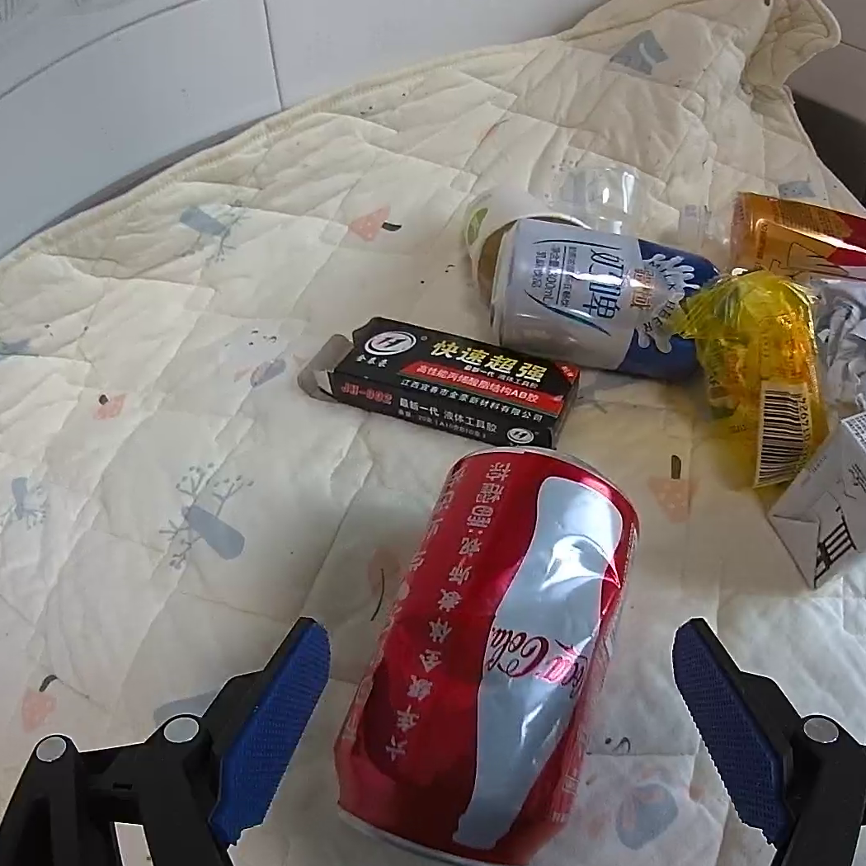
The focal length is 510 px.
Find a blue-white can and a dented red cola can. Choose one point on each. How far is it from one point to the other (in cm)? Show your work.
Blue-white can: at (581, 297), depth ≈ 20.3 cm
Dented red cola can: at (463, 740), depth ≈ 9.9 cm
Gap in the image plane ≈ 14.1 cm
Depth gap = 20.3 − 9.9 = 10.4 cm
Total distance = √(gap in the image plane² + depth gap²) = √(14.1² + 10.4²) = 17.5 cm
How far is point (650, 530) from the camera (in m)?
0.198
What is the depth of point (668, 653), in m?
0.169
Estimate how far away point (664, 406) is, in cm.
23.8
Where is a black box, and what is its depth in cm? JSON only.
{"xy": [463, 386], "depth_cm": 21.6}
